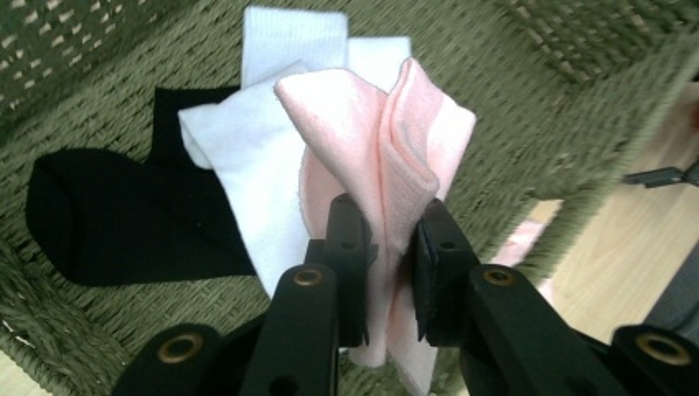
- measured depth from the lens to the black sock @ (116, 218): 8 inches.
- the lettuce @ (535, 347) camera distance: No lettuce visible.
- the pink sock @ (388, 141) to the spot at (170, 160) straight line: 7 inches.
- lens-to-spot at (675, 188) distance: 13 inches.
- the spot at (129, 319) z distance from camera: 8 inches.
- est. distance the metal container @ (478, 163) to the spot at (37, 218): Not in view.
